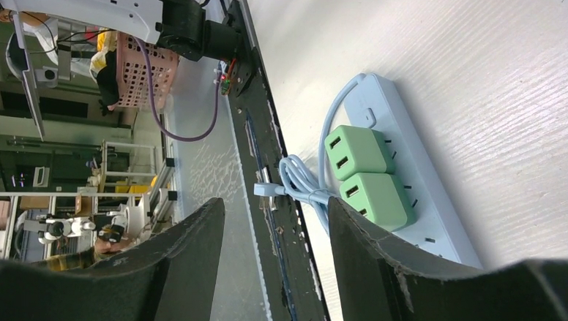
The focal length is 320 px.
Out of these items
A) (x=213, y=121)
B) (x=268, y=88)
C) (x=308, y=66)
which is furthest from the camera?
(x=213, y=121)

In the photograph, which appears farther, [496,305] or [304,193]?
[304,193]

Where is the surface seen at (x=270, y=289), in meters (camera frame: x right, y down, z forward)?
(-0.019, 0.181, 0.439)

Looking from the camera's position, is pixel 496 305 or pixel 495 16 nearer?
pixel 496 305

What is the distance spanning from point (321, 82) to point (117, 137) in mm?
5721

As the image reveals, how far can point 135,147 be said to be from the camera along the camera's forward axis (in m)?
5.038

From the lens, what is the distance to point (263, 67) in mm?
519

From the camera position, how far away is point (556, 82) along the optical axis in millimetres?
195

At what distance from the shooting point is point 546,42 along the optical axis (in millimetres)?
201

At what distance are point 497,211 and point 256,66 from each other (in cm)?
41.2

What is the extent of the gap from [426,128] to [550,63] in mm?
87

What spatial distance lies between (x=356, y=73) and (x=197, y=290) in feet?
0.954

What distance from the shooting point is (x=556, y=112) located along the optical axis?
0.194m

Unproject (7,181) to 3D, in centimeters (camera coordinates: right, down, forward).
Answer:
(-402.6, 30.8, 448.6)

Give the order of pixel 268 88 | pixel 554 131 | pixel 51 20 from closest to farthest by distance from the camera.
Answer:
1. pixel 554 131
2. pixel 268 88
3. pixel 51 20

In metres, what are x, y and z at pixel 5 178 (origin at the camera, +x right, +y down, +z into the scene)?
(-4.052, 0.254, 4.479)

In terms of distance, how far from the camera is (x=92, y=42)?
927mm

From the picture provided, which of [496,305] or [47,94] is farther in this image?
[47,94]

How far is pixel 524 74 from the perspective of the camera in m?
0.209

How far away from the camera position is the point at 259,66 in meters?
0.520

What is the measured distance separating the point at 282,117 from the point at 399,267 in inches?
15.49

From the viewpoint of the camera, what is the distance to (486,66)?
0.229 m

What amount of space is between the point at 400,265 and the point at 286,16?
45.7 cm
